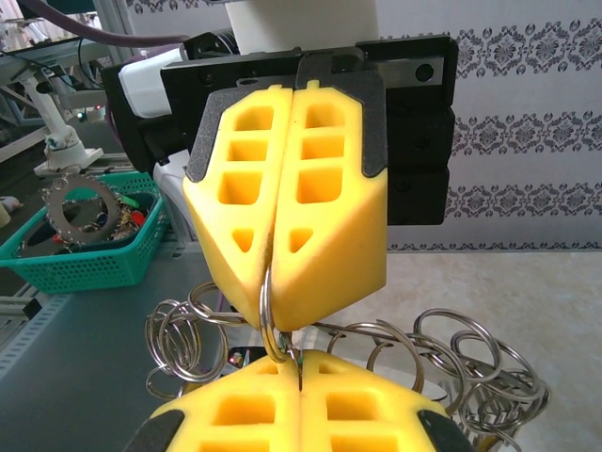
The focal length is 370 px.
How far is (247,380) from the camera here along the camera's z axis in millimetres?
74

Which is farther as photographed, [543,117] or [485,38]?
[543,117]

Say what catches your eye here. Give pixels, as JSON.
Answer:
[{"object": "keyring", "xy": [265, 320]}]

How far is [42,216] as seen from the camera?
2.360 feet

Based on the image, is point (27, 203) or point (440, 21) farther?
point (27, 203)

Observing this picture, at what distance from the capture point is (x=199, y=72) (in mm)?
127

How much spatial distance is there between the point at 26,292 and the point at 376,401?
86.3 centimetres

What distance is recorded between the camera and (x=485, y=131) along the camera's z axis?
63.5 cm

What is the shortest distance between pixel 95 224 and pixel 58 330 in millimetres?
202

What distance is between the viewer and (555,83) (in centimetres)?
57.9

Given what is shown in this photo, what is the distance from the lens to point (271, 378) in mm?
75

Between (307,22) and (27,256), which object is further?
(27,256)

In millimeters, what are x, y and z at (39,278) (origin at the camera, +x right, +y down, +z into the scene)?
(-473, 87, 662)

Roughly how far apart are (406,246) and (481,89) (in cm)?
33.2

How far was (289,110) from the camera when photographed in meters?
0.10

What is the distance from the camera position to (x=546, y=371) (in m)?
0.48

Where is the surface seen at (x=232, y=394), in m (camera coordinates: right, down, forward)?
(-0.013, 0.031, 0.070)

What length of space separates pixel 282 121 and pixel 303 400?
68mm
